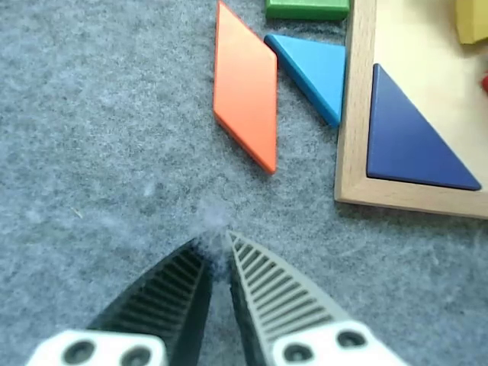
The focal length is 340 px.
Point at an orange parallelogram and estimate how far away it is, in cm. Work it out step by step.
Location: (246, 84)
Endpoints: (213, 86), (277, 87)
Apparent size = sqrt((277 - 213)^2 + (87 - 86)^2) = 64 px
True size: about 2.5 cm
Distance = focal length * true size / apparent size = 340 * 2.5 / 64 = 13.3 cm
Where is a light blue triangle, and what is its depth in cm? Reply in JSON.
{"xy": [316, 68], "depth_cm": 13.9}
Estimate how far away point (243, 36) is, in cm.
13.9
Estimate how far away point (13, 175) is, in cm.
13.6
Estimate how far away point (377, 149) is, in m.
0.134
